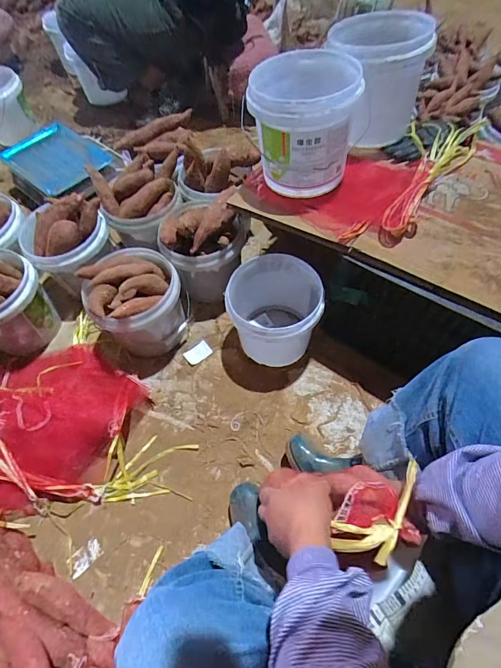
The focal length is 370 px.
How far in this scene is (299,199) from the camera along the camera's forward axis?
31.36 inches

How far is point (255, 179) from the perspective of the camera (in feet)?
2.852

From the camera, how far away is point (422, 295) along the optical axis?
0.662 metres

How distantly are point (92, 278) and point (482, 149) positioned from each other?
37.37 inches

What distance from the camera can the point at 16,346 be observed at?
96.5cm

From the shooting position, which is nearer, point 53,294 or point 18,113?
point 53,294

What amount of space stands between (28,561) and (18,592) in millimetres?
100

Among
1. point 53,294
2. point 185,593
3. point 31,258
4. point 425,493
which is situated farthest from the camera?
point 53,294

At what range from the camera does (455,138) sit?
2.712ft

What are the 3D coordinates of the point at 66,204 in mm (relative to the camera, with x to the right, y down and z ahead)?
(-461, -323, 919)

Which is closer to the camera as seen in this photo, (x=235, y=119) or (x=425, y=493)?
(x=425, y=493)

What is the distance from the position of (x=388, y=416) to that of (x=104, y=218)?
32.59 inches

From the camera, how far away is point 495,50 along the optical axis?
4.584 feet

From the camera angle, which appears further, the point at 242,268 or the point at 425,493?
the point at 242,268

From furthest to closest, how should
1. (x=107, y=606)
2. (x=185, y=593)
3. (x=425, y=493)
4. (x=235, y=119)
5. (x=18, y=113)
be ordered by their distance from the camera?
1. (x=235, y=119)
2. (x=18, y=113)
3. (x=107, y=606)
4. (x=425, y=493)
5. (x=185, y=593)

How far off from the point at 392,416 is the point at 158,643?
443mm

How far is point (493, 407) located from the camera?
1.435ft

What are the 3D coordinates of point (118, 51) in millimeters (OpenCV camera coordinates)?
(-550, -1179, 1533)

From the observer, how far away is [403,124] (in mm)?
836

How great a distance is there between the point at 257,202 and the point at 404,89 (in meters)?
0.373

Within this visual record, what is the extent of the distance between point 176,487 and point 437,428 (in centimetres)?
53.3

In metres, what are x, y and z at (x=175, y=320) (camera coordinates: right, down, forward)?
(-0.187, -0.032, 0.910)

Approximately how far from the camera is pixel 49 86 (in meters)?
2.126
